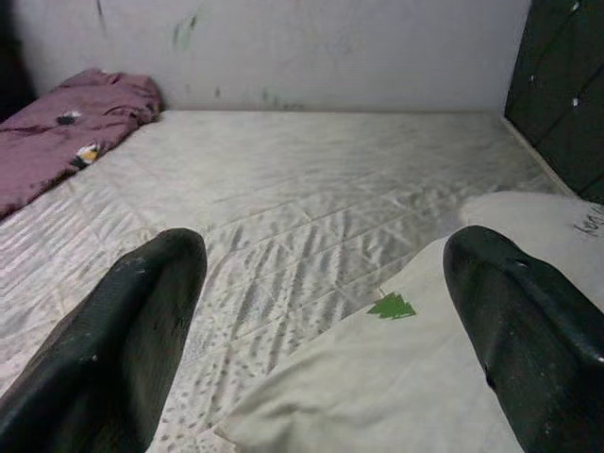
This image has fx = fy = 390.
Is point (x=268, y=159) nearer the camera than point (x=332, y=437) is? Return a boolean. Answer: false
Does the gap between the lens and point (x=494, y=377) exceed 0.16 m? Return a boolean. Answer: false
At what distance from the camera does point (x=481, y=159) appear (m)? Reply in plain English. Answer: It's roughly 0.997 m from the lens.
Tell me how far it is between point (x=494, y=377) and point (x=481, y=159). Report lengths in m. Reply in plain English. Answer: Approximately 1.030 m.
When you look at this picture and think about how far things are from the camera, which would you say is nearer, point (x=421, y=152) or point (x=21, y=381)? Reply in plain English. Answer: Going with point (x=21, y=381).
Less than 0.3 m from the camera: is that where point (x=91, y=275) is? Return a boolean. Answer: false
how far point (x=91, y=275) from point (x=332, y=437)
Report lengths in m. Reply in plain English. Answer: Just about 0.538 m.
